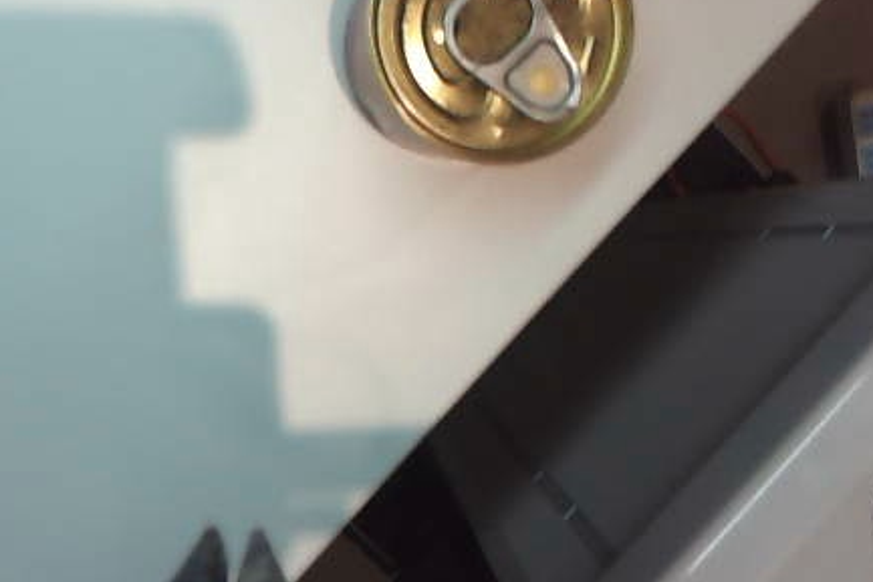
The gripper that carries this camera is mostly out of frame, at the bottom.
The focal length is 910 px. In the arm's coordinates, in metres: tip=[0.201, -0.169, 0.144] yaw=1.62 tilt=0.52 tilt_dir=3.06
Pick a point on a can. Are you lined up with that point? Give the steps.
Can: pixel (490, 25)
Spot straight below the gripper: (243, 366)
Gap right in the image ≈ 0.049 m
Gap up in the image ≈ 0.075 m
Image right, in the arm's axes = (cos(yaw), sin(yaw)) = (cos(1.62), sin(1.62)) = (-0.049, 0.999)
Image up, in the arm's axes = (-sin(yaw), cos(yaw)) = (-0.999, -0.049)
Move = gap right * image right + gap up * image up = 0.049 * (-0.049, 0.999) + 0.075 * (-0.999, -0.049) = (-0.077, 0.045) m
Target = tip + move = (0.201, -0.169) + (-0.077, 0.045) = (0.124, -0.124) m
Length of the move = sqrt((-0.077)^2 + 0.045^2) = 0.089 m
Lined up (within 0.02 m)? 0.089 >= 0.02, so no
